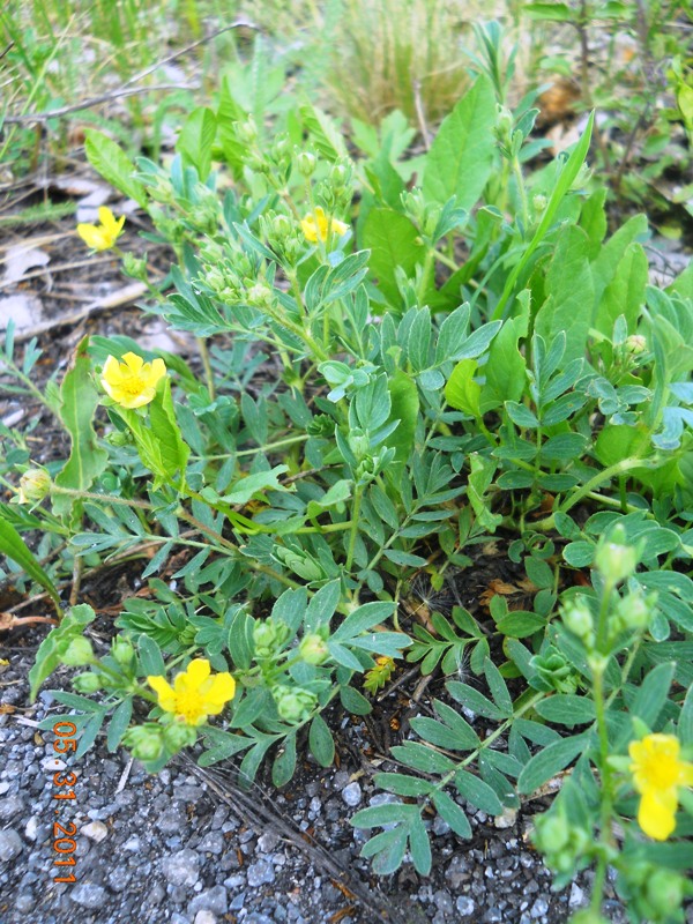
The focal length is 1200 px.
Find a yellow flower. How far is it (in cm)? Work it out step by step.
Position in the image: (194, 692)
Endpoints: (158, 697), (235, 687)
Apparent size = sqrt((235 - 158)^2 + (697 - 687)^2) = 78 px
Physical size ≈ 1.6 cm
Depth = focal length * physical size / apparent size = 1200 * 1.6 / 78 = 24.6 cm
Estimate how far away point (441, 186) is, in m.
0.341
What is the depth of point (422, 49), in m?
0.477
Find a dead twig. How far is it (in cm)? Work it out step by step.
Position in the image: (84, 312)
Endpoints: (15, 340), (146, 287)
Apparent size = sqrt((146 - 15)^2 + (340 - 287)^2) = 141 px
Physical size ≈ 4.7 cm
Depth = focal length * physical size / apparent size = 1200 * 4.7 / 141 = 40.0 cm
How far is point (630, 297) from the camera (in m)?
0.301
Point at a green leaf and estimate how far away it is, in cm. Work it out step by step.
Position in the image: (549, 211)
Endpoints: (493, 318), (593, 112)
Apparent size = sqrt((593 - 493)^2 + (318 - 112)^2) = 229 px
Physical size ≈ 5.2 cm
Depth = focal length * physical size / apparent size = 1200 * 5.2 / 229 = 27.2 cm
